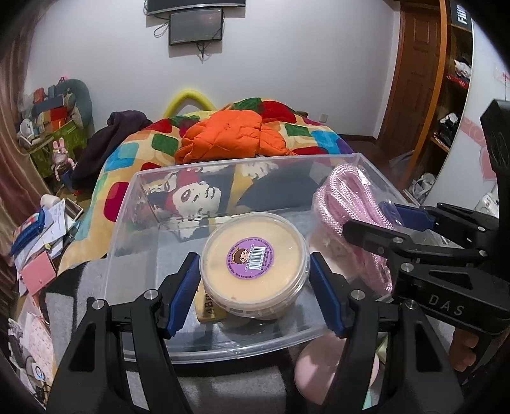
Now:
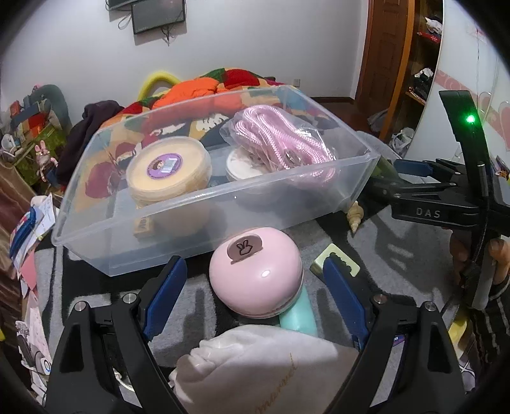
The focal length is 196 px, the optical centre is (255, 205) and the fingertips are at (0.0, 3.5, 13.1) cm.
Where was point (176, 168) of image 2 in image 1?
[267, 265]
